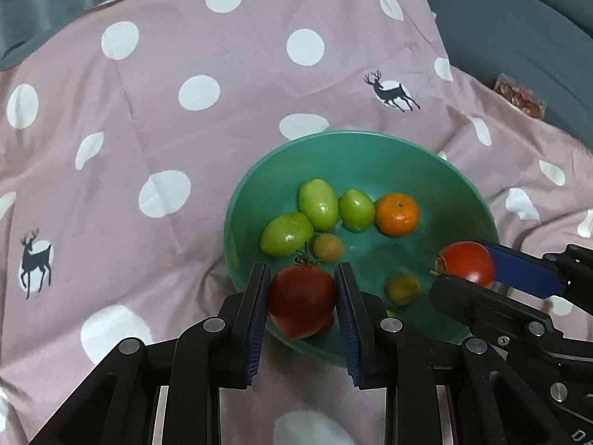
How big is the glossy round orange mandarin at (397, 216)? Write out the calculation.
Real span: about 4.2 cm
Opposite edges: (397, 193), (397, 237)
Span in the image = 237 - 193 = 44 px
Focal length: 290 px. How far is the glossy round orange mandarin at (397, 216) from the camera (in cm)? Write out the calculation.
Depth = focal length * real span / span in the image = 290 * 4.2 / 44 = 27.7 cm
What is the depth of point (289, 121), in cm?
39.5
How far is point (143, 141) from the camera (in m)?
0.35
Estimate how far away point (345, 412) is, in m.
0.16
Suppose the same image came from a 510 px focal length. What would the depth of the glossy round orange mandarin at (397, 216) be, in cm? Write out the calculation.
Depth = focal length * real span / span in the image = 510 * 4.2 / 44 = 48.7 cm
